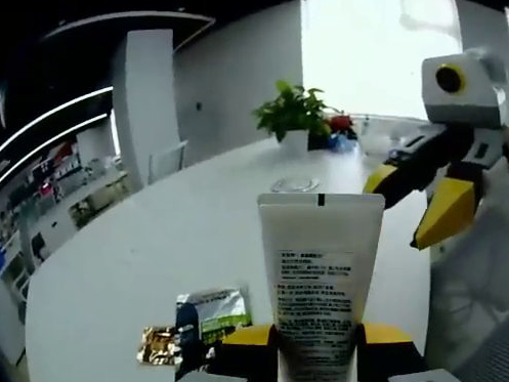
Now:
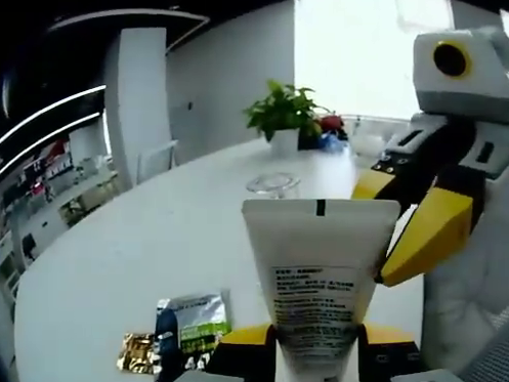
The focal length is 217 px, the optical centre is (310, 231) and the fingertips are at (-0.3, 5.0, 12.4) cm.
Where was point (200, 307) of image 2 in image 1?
[220, 301]
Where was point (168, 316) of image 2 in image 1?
[188, 310]
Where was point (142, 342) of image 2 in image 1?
[163, 335]
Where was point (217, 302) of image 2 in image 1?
[236, 296]
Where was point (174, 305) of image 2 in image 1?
[194, 300]
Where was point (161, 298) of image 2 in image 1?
[180, 294]
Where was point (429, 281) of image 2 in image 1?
[436, 276]
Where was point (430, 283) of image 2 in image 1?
[437, 278]
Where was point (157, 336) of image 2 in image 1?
[177, 329]
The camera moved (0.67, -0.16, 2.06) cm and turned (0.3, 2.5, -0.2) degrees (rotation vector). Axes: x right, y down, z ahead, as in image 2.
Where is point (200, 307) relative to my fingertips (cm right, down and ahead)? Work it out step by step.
Same point in image 1: (220, 301)
Lens distortion: too large to triangulate
Depth ≈ 25.2 cm
Right of the camera ≈ -14.8 cm
Down from the camera ≈ 10.2 cm
Offset = (right, down, depth) - fingertips = (-14.8, 10.2, 25.2) - (-0.3, 5.0, 12.4) = (-14.5, 5.2, 12.8) cm
Is that point where the fingertips would close? no
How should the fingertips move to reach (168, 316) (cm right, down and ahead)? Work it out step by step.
Same point in image 1: (188, 310)
Lens distortion: too large to triangulate
Depth ≈ 23.2 cm
Right of the camera ≈ -19.3 cm
Down from the camera ≈ 11.6 cm
Offset = (right, down, depth) - fingertips = (-19.3, 11.6, 23.2) - (-0.3, 5.0, 12.4) = (-19.0, 6.6, 10.8) cm
Is that point where the fingertips would close? no
